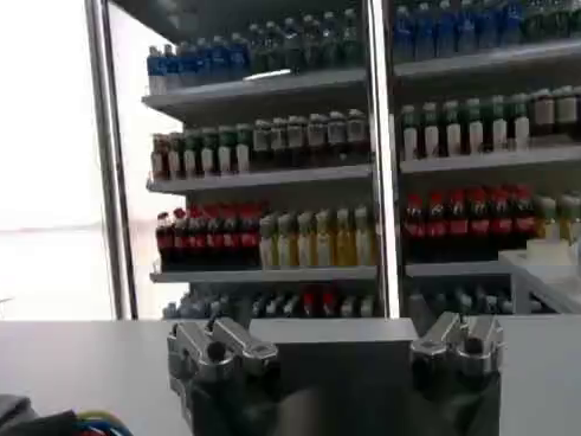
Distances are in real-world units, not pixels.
[request] The point at (x=98, y=109) and the point at (x=13, y=177): distance? Round it. Tell me briefly.
[reply] Close to 0.8 m.
[request] For this image, determine the depth of the point at (x=218, y=147). Round it. Tell me briefly.
[reply] The depth is 1.6 m.
[request] What's the camera depth reading for the point at (x=179, y=138)? Round it. Tell me briefly.
[reply] 1.6 m or so.
[request] What distance separates the point at (x=284, y=308) from the point at (x=218, y=147)? Round it. Tell me briefly.
[reply] Estimated: 0.7 m.
[request] Calculate the distance from the point at (x=181, y=161) to the point at (x=179, y=138). Round it. Tell me briefly.
[reply] Around 0.1 m.
[request] If I'm looking through this camera, how far away is the point at (x=181, y=161)? Round it. Tell me briefly.
[reply] Close to 1.6 m.
[request] the point at (x=13, y=177) vs the point at (x=508, y=405), which is further away
Tell me briefly.
[reply] The point at (x=13, y=177), I'd say.
